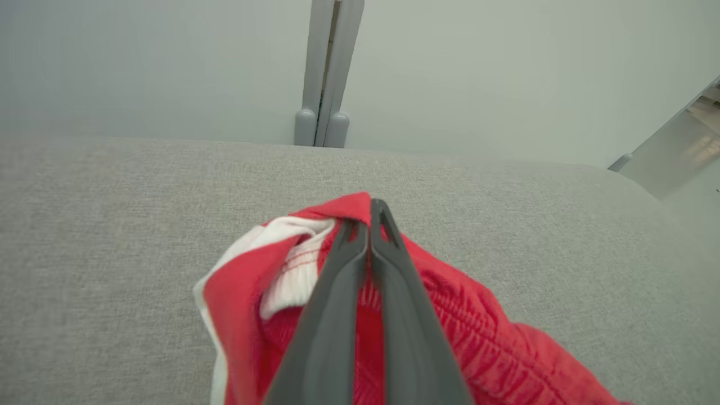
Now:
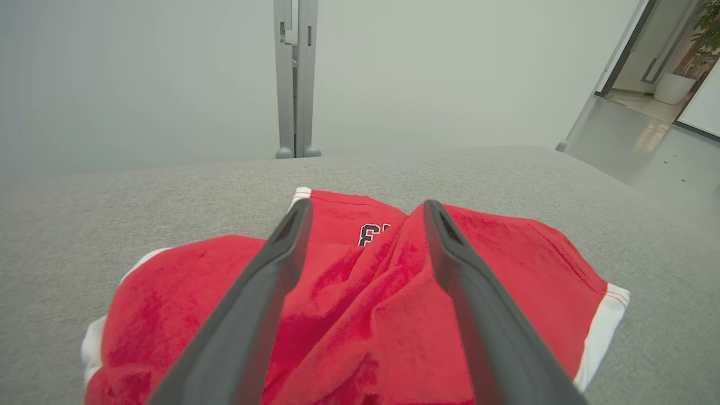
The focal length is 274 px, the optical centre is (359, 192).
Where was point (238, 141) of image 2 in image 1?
[251, 89]
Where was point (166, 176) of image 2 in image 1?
[125, 163]
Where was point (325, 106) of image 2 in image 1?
[367, 62]
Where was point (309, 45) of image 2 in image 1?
out of view
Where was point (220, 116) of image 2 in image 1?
[232, 54]
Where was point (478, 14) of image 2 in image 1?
out of view
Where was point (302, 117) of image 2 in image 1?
[335, 72]
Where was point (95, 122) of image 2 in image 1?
[74, 39]
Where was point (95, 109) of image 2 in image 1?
[74, 22]
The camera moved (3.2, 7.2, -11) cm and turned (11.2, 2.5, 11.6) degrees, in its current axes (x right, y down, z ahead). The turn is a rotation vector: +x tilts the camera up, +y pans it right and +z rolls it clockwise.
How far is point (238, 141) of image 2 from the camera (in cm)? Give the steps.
Match in image 1: (251, 89)
Lens distortion: small
Corrected for the turn = (251, 89) rotated by (-11.2, -2.5, -11.6) degrees = (229, 169)
Disparity in y = 169 - 141 = 28 px
Pixels from centre = 169 - 192 = -23 px
Depth = (focal length * move down - pixels from centre * move ahead) / disparity = (274 * 7.2 - (-23) * (-11)) / 28 = (1972.8 - 253) / 28 = 1719.8 / 28 = 61.4 cm
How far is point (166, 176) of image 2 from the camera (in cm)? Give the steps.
Match in image 1: (125, 163)
Lens distortion: small
Corrected for the turn = (125, 163) rotated by (-11.2, -2.5, -11.6) degrees = (104, 268)
Disparity in y = 268 - 176 = 92 px
Pixels from centre = 268 - 192 = 76 px
Depth = (focal length * move down - pixels from centre * move ahead) / disparity = (274 * 7.2 - 76 * (-11)) / 92 = (1972.8 - (-836)) / 92 = 2808.8 / 92 = 30.5 cm
